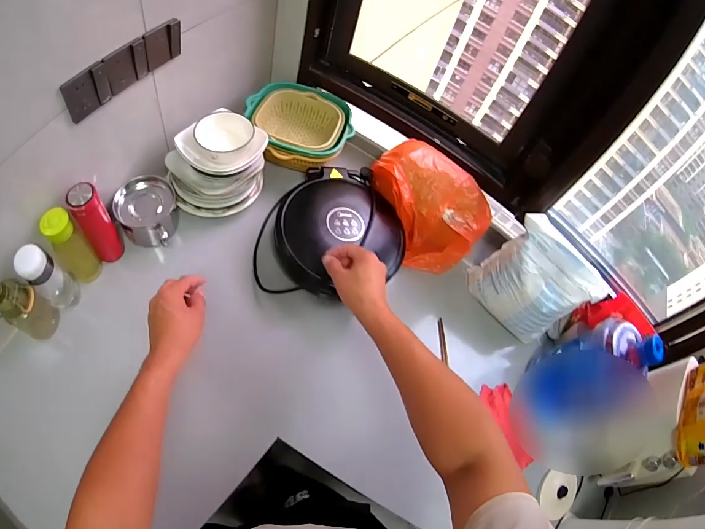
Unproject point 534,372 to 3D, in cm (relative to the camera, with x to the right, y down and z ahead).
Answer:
(48.3, 26.5, 86.5)

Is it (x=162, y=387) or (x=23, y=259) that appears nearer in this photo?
(x=162, y=387)

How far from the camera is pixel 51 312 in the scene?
582mm

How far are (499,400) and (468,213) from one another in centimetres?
43.5

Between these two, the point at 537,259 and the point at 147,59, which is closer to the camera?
the point at 147,59

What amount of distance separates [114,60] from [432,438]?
74.7 cm

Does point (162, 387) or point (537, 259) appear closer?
point (162, 387)

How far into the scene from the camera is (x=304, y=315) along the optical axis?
0.759 m

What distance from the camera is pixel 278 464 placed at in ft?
4.297

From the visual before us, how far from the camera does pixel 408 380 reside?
0.475m

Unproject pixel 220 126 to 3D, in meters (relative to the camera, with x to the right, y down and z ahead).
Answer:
(-0.267, -0.295, 0.723)

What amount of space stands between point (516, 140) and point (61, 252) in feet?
3.504

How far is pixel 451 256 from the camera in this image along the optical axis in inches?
33.93

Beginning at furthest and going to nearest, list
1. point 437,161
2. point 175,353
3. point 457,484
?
point 437,161 → point 175,353 → point 457,484

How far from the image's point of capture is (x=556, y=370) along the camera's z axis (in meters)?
0.798

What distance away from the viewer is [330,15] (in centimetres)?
82.1

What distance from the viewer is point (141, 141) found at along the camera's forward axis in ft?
2.248

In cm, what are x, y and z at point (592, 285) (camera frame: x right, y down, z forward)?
(54.9, 4.0, 72.4)

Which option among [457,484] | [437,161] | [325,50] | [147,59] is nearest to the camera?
[457,484]

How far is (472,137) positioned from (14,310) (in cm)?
108.9

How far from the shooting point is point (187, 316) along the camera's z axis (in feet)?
1.516

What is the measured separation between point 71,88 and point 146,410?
505 mm

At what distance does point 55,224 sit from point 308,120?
68.5cm
